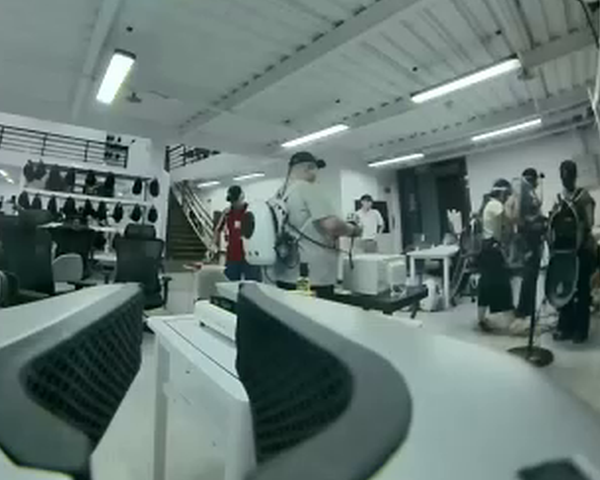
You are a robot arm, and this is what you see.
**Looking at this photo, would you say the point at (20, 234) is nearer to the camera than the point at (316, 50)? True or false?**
true

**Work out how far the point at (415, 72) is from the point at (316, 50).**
1.45 m

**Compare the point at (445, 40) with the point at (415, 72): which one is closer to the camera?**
the point at (445, 40)

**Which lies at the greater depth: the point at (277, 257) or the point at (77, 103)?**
the point at (77, 103)

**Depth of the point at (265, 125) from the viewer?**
4.37 m

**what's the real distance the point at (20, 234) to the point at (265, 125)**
3.68 m

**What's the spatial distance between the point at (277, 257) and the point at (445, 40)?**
2.68 m

